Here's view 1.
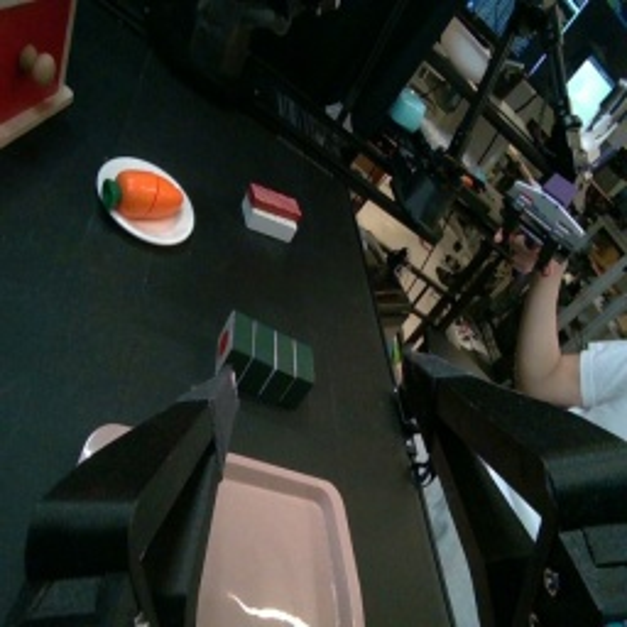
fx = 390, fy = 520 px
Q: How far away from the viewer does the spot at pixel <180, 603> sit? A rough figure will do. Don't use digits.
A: ten centimetres
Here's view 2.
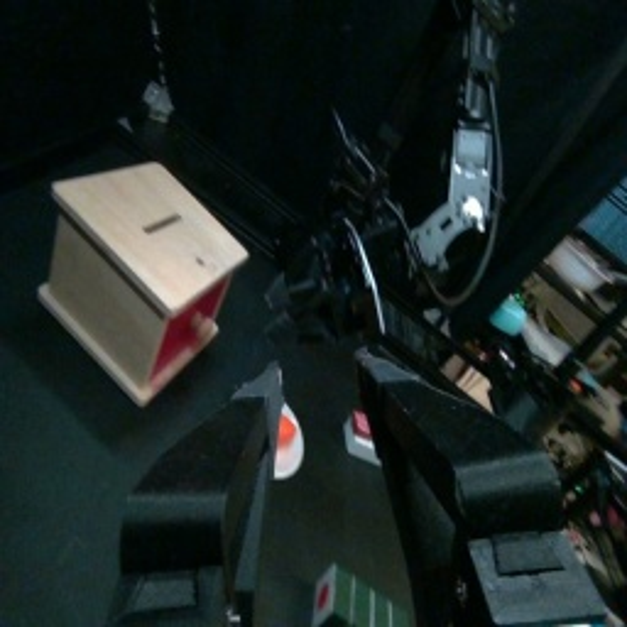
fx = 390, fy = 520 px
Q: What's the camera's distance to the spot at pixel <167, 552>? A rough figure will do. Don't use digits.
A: seven centimetres
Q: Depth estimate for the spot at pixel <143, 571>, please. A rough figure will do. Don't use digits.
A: seven centimetres
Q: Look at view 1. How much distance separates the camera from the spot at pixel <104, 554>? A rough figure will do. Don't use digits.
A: seven centimetres
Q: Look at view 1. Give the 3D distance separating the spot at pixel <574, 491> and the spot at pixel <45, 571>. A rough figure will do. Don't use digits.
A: ten centimetres
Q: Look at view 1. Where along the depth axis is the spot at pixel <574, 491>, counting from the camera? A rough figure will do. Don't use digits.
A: seven centimetres
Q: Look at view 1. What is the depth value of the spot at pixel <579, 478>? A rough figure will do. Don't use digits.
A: seven centimetres
